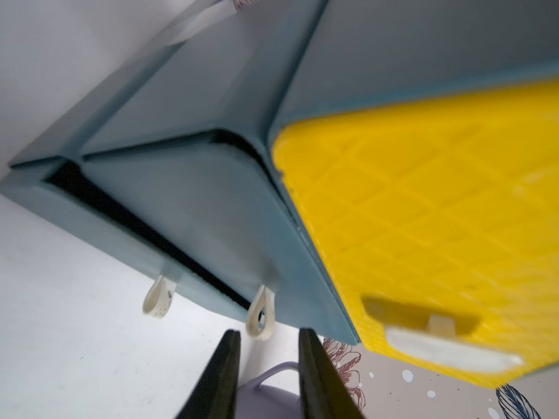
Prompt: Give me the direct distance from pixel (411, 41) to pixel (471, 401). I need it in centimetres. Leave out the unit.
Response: 75.5

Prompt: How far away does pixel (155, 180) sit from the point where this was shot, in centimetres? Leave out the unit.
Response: 6.9

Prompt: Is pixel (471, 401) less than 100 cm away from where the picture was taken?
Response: Yep

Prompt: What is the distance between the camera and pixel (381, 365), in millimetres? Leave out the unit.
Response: 627

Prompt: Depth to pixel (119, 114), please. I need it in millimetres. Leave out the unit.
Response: 80

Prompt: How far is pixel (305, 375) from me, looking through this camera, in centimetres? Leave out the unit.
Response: 7.8

